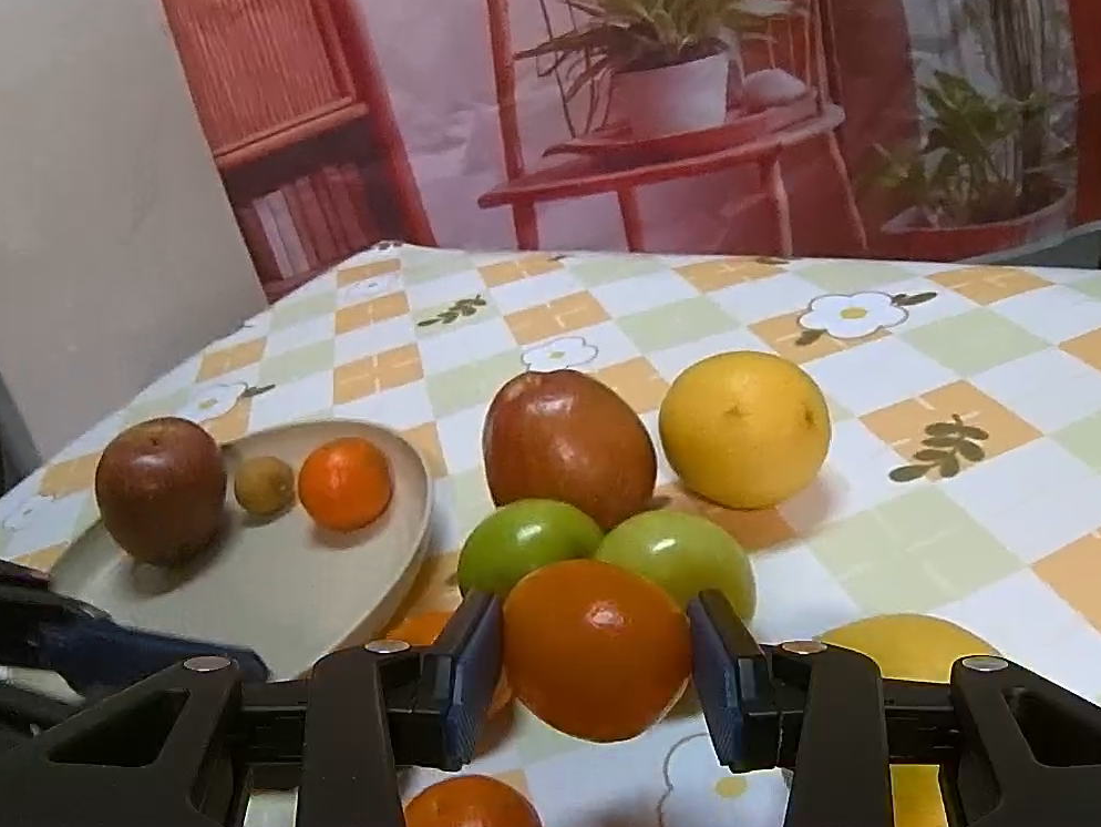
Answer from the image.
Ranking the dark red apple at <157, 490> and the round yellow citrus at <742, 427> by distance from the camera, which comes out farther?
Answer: The dark red apple.
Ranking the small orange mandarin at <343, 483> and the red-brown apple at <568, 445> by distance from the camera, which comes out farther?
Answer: The small orange mandarin.
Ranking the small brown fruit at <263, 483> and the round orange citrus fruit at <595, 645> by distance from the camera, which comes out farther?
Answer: The small brown fruit.
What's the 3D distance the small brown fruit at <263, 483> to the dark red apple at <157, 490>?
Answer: 5.1 centimeters.
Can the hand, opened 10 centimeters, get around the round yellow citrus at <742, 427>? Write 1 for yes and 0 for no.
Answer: 1
